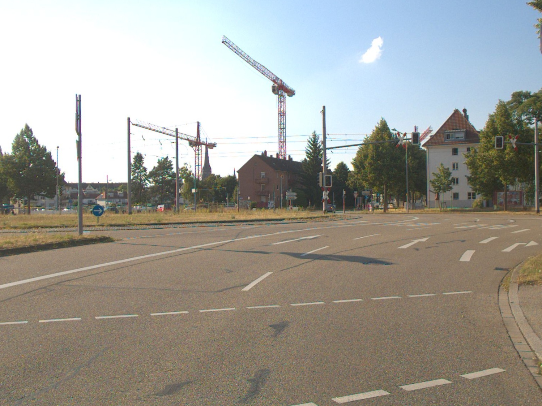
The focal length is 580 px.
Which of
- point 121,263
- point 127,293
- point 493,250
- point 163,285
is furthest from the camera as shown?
point 493,250

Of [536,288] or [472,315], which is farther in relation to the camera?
[536,288]

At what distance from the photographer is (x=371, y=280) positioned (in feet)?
37.3

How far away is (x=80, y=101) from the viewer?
70.3 feet

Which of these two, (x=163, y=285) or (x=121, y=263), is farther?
(x=121, y=263)

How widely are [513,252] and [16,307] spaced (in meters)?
13.3

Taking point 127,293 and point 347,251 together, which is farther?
point 347,251

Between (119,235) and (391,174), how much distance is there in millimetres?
56508

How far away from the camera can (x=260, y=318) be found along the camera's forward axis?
25.0ft

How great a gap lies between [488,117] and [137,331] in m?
62.4

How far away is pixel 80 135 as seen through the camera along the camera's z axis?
69.9 feet

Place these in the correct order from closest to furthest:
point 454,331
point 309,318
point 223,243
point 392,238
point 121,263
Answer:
point 454,331 → point 309,318 → point 121,263 → point 223,243 → point 392,238

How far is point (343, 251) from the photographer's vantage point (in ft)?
57.2

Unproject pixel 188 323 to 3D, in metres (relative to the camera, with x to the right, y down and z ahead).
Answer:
(-1.02, 1.43, 7.26)

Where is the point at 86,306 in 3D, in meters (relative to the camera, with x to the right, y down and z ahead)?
(-2.68, 1.43, 8.49)

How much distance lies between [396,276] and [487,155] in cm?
5344

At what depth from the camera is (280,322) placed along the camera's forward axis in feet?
24.4

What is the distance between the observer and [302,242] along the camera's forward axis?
2023cm

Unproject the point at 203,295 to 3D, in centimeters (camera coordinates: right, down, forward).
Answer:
(-110, 143, 950)

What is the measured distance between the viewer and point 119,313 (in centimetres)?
789

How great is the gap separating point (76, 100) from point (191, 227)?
1115cm

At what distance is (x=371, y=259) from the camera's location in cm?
1523

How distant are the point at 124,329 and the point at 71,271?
20.4ft
